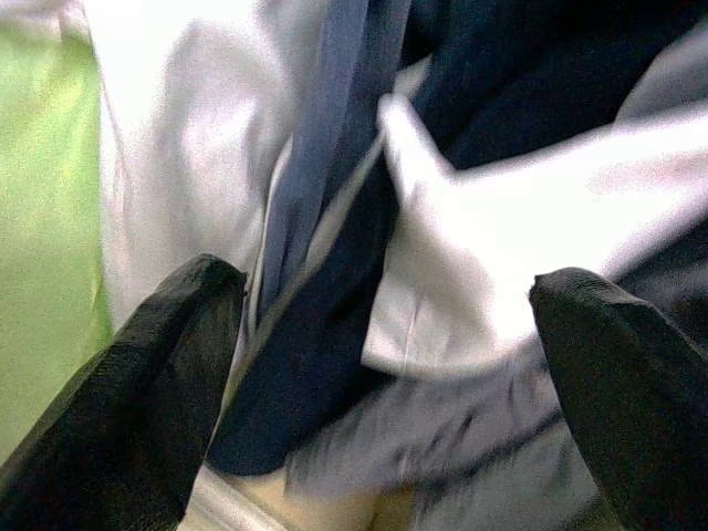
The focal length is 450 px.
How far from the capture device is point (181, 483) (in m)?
0.073

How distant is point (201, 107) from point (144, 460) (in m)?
0.194

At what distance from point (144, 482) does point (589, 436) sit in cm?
7.5

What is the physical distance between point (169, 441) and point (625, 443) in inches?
2.79

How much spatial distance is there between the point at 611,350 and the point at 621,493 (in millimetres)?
24

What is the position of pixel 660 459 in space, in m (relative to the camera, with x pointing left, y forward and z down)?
(-0.043, 0.063, 0.028)

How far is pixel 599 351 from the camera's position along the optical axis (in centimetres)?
7.7

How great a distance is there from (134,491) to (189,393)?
0.016 meters

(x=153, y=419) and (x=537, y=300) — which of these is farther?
(x=537, y=300)

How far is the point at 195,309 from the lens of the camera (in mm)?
75

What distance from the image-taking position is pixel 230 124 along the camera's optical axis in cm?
24.1

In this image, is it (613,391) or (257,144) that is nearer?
(613,391)

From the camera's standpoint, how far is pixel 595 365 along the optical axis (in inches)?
3.10

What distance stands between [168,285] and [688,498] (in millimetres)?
87

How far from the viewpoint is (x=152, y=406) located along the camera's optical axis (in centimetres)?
6.2

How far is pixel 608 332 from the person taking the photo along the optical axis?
0.239 feet

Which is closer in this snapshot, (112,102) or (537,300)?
(537,300)

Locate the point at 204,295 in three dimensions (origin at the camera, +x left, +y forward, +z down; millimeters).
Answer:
(27, 79, 6)

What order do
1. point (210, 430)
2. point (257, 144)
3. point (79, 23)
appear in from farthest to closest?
point (257, 144) → point (79, 23) → point (210, 430)

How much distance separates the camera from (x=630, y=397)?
69 millimetres

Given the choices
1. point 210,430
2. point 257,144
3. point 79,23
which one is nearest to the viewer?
point 210,430

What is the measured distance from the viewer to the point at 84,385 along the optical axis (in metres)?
0.060

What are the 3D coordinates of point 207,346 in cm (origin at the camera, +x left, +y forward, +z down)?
(2.6, 8.1, 1.6)
